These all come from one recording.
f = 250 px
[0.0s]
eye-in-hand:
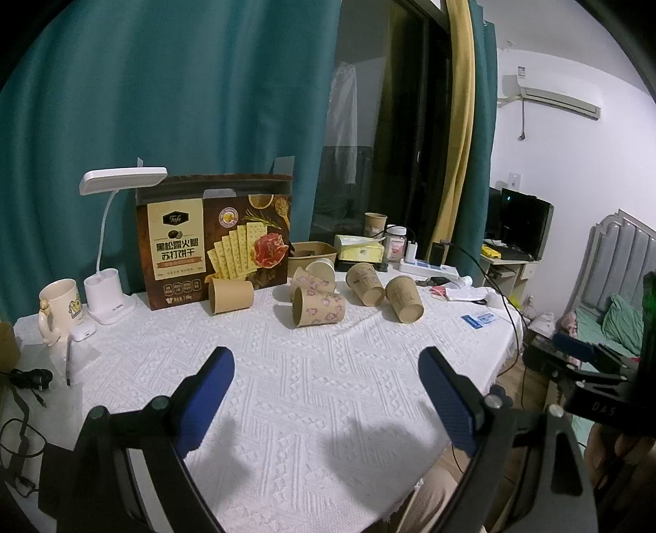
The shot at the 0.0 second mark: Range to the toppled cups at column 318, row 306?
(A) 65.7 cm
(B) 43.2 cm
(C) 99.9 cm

(B) 43.2 cm

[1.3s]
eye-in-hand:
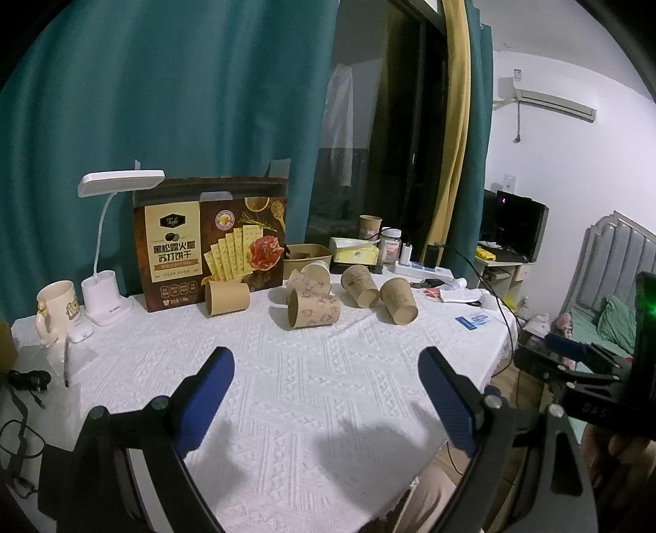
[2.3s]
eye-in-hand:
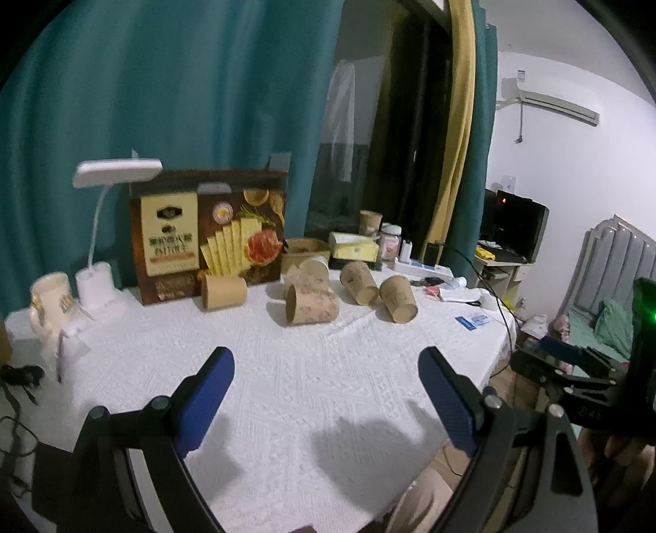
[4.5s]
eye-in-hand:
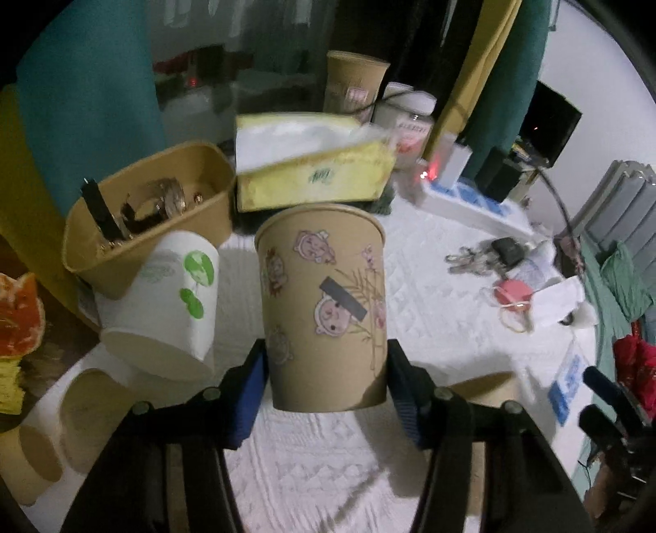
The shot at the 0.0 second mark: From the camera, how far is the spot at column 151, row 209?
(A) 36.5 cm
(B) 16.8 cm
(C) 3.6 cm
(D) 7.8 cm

(A) 36.5 cm

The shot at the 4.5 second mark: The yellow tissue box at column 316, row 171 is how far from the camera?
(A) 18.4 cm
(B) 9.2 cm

(A) 18.4 cm

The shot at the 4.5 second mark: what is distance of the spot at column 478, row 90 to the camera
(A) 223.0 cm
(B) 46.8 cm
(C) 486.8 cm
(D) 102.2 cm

(B) 46.8 cm

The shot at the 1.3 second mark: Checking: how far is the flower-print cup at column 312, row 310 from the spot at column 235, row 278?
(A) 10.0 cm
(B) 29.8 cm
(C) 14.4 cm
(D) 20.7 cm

(D) 20.7 cm

